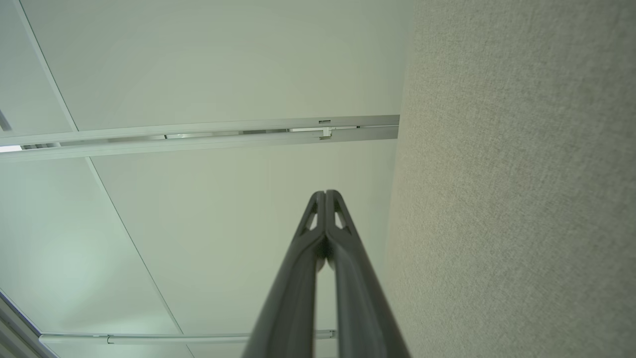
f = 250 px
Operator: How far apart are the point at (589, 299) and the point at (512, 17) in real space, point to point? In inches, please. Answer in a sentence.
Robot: A straight line from the point at (589, 299) to the point at (512, 17) would be 5.9in long.
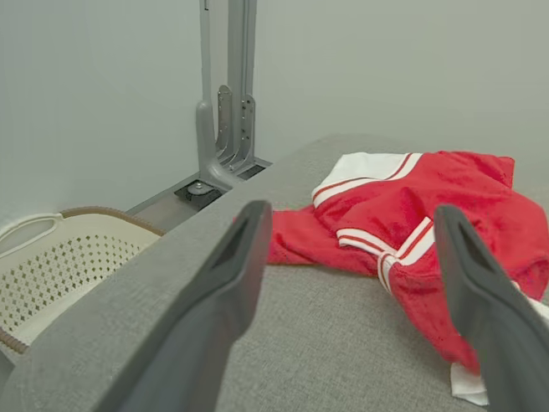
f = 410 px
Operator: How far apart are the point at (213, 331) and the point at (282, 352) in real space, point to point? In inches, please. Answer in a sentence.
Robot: A straight line from the point at (213, 331) to the point at (282, 352) would be 7.5in long.
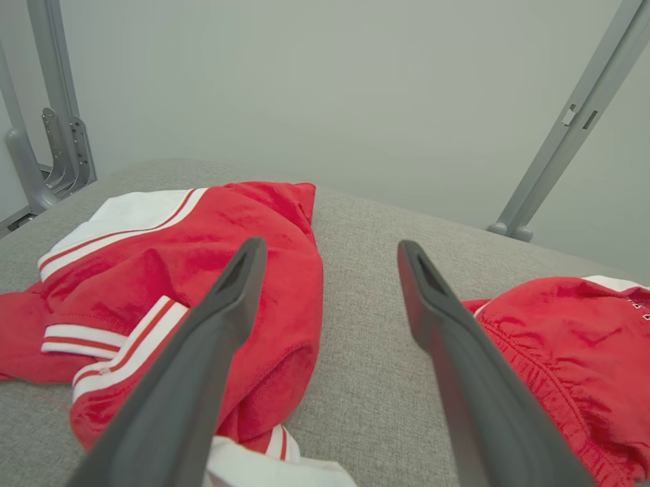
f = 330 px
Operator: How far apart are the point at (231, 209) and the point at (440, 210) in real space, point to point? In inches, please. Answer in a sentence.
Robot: A straight line from the point at (231, 209) to the point at (440, 210) would be 21.0in long.
